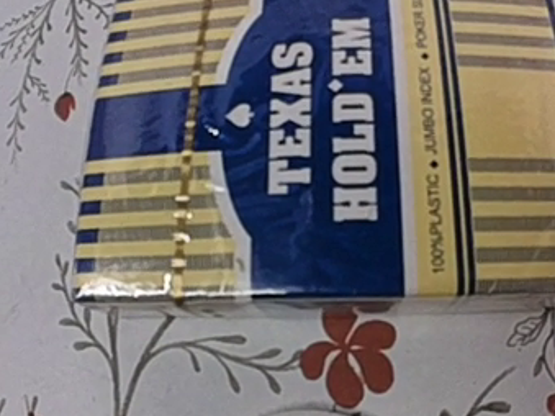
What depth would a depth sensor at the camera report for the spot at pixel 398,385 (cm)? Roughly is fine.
10
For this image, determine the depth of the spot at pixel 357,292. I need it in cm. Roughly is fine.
8
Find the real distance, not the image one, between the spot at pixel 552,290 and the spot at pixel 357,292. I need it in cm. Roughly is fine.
3
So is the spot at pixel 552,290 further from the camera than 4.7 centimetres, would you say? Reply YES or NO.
YES
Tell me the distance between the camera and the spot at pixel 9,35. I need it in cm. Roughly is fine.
14
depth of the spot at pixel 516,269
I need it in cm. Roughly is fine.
8
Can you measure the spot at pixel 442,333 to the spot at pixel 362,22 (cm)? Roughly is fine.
6
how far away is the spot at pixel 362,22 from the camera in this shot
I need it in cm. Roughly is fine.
10
